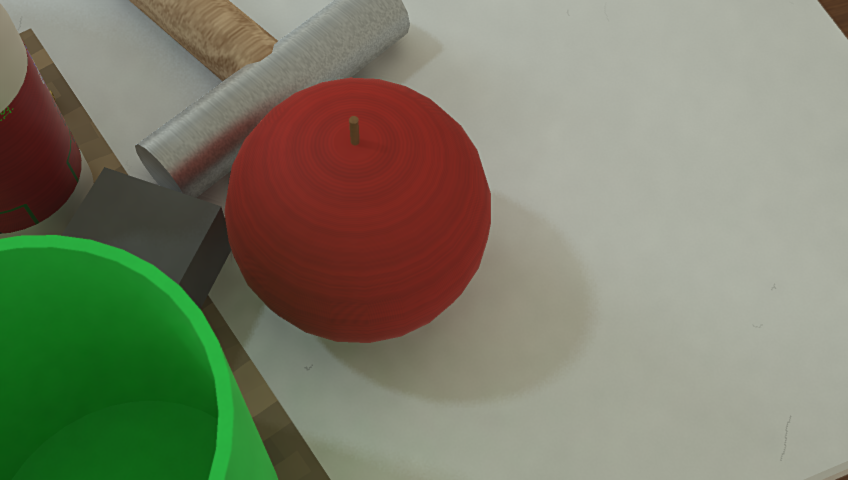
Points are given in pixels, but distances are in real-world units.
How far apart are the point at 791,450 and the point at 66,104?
0.931ft

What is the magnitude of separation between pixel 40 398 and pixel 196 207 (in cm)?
7.5

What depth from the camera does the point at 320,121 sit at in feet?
0.851

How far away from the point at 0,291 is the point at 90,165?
0.430 ft

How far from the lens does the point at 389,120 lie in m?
0.260

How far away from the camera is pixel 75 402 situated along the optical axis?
27.8 cm

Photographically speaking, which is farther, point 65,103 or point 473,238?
point 65,103

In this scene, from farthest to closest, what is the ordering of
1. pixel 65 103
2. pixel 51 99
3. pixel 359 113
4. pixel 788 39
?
pixel 788 39
pixel 65 103
pixel 51 99
pixel 359 113

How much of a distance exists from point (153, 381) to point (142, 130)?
11.2 cm

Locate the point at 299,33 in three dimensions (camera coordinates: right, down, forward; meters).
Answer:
(-0.045, -0.075, 0.337)

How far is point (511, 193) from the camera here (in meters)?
0.337

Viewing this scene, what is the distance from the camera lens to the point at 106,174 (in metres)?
0.304

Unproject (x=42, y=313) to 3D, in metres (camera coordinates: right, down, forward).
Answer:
(-0.094, 0.018, 0.228)

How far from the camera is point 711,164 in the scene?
1.134ft

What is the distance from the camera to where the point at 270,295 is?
0.267 m

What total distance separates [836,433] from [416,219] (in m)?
0.157

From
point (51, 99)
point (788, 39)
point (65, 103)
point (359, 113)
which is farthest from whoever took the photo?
point (788, 39)

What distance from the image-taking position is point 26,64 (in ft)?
0.891

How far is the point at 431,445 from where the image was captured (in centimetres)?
29.2

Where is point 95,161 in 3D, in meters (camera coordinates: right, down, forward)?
(-0.120, -0.029, 0.338)

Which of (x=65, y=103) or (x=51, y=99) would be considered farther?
(x=65, y=103)

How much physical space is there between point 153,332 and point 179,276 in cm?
5.3

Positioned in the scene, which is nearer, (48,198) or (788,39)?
(48,198)
